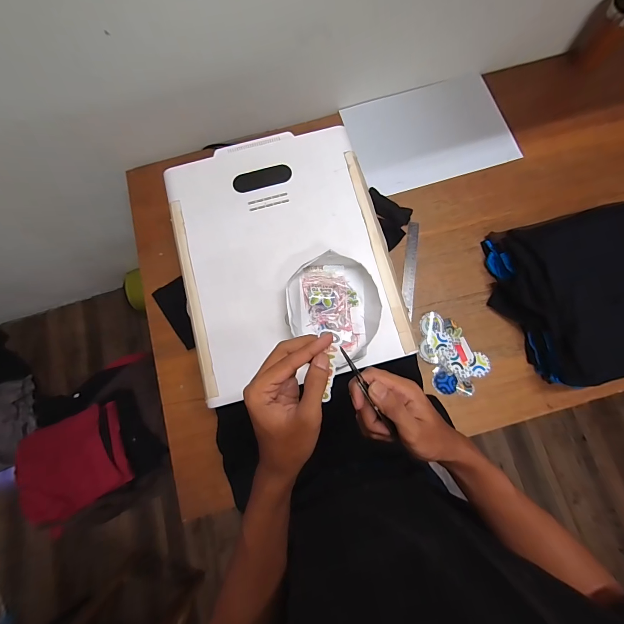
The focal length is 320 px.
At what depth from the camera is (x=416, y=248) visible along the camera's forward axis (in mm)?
790

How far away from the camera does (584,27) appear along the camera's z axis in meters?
0.821

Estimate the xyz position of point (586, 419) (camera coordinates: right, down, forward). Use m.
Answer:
(1.241, 0.484, 1.425)

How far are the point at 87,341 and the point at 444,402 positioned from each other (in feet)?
5.623

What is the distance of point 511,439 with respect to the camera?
1.422 meters

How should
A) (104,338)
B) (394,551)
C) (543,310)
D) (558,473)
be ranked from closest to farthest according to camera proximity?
1. (394,551)
2. (543,310)
3. (558,473)
4. (104,338)

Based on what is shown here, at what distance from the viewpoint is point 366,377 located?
328 millimetres

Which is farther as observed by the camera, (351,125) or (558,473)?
(558,473)

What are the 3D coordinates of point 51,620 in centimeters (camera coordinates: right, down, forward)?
(-110.7, 131.1, 133.9)

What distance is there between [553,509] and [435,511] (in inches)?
58.30

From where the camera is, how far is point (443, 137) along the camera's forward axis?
89.9cm

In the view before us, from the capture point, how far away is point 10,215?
1.320m

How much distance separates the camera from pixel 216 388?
57.6 centimetres

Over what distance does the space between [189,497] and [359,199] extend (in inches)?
28.52

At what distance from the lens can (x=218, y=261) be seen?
2.064 ft

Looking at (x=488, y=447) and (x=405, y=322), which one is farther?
(x=488, y=447)

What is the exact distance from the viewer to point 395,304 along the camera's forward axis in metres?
0.597

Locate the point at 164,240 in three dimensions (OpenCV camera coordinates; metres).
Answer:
(-0.395, -0.192, 0.843)

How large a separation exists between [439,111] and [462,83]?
8.9 centimetres

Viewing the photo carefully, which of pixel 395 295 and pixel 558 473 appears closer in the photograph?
pixel 395 295

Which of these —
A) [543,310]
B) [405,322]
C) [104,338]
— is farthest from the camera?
[104,338]

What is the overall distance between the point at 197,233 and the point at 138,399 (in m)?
0.613

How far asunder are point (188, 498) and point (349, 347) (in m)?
0.486
